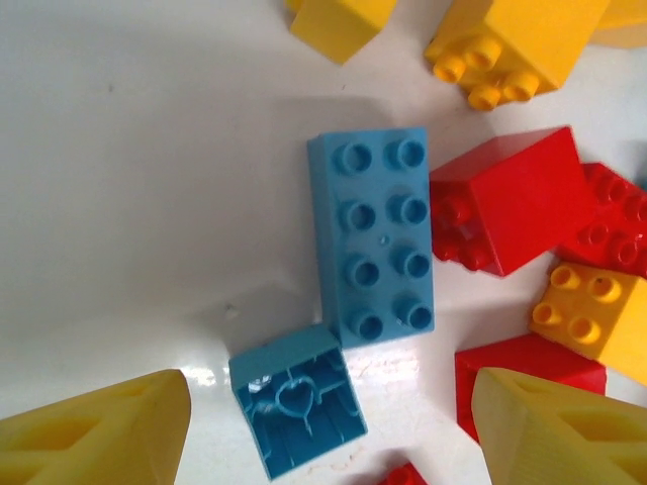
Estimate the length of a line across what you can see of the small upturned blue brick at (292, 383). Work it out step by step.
Physical size ~ 3.6 cm
Opposite edges: (275, 340), (321, 454)
Apparent size = sqrt((321 - 275)**2 + (454 - 340)**2) = 123 px
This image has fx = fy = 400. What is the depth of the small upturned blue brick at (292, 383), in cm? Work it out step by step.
Distance from the camera = focal length * physical size / apparent size = 400 * 3.6 / 123 = 11.7 cm
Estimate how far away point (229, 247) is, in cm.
12.3
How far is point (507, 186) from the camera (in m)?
0.11
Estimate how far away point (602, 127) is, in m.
0.16
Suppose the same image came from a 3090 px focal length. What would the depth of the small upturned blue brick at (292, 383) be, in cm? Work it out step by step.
Distance from the camera = focal length * physical size / apparent size = 3090 * 3.6 / 123 = 90.4 cm
